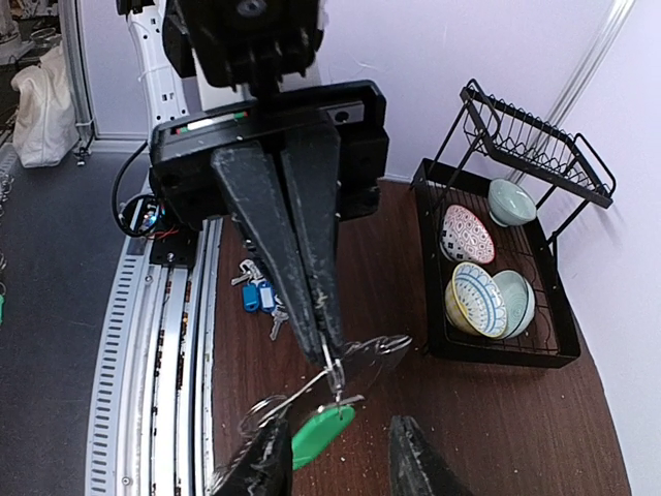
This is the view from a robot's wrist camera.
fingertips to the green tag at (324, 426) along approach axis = 1.7 cm
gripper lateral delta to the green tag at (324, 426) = 0.5 cm left
